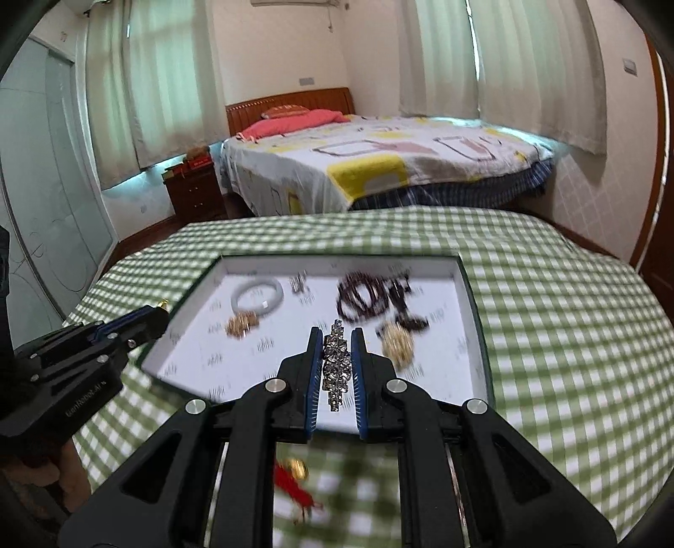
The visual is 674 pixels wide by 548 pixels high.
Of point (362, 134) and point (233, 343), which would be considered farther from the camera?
point (362, 134)

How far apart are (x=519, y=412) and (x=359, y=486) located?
14.4 centimetres

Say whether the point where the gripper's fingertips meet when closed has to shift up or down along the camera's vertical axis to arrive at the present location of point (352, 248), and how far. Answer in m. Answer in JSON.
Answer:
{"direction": "up", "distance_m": 0.070}

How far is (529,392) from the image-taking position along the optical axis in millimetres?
166

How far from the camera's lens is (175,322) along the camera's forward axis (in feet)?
0.88

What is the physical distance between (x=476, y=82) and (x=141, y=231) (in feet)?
10.26

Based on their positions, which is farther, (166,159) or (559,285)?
(166,159)

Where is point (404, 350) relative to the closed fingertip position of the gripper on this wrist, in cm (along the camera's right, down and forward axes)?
(5.7, 3.2, 8.5)

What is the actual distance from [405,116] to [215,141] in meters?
1.71

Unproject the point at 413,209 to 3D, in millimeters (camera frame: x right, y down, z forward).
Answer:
(155, -126, 502)

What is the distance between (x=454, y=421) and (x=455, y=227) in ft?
1.45

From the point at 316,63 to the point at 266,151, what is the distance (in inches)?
82.19

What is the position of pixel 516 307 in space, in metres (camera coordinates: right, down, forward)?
(0.210, 0.042, 0.249)

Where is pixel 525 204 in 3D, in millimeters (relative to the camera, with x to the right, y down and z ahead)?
(1240, -444, 1339)

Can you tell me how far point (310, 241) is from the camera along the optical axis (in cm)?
42.2

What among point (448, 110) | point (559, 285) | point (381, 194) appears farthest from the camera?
point (448, 110)

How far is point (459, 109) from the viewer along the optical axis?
139.2 cm

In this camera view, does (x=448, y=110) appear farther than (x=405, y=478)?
Yes

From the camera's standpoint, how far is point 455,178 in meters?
0.72

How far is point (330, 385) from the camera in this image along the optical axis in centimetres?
10.8

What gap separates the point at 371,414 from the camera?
6.8 centimetres

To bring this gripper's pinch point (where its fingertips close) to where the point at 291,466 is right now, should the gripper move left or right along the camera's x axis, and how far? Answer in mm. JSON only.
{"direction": "left", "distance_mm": 35}

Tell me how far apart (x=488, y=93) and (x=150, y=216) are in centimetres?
299.7

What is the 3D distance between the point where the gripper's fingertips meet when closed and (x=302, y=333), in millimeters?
144

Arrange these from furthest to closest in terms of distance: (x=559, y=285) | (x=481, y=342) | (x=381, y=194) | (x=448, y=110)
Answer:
(x=448, y=110) > (x=381, y=194) > (x=559, y=285) > (x=481, y=342)

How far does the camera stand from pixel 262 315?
294 millimetres

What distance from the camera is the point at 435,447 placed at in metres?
0.05
